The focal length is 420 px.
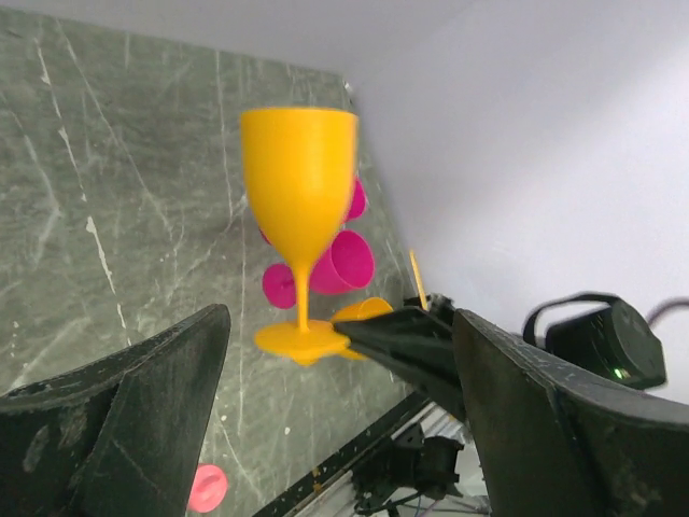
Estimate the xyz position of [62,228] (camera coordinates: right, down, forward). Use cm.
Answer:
(-32.7, -3.8, 48.7)

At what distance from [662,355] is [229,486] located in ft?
1.647

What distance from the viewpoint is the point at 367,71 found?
95.8 centimetres

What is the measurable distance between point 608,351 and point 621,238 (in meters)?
0.497

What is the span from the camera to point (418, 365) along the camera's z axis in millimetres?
312

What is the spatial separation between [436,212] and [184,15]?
58.8 centimetres

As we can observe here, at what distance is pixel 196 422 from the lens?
0.124m

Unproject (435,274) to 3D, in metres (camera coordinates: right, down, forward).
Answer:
(0.205, 0.029, 0.942)

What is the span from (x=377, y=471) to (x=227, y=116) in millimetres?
643

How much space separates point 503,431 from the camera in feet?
0.333

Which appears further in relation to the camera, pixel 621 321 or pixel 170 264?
pixel 170 264

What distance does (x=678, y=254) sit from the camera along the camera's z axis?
0.651 meters

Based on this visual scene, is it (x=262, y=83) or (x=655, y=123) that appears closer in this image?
(x=655, y=123)

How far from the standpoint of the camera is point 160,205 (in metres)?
0.579

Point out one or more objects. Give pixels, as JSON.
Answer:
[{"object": "glass", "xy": [298, 178]}]

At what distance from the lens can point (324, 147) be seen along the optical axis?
271 mm

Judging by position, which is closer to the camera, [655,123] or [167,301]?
[167,301]

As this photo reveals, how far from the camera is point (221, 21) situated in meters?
0.656
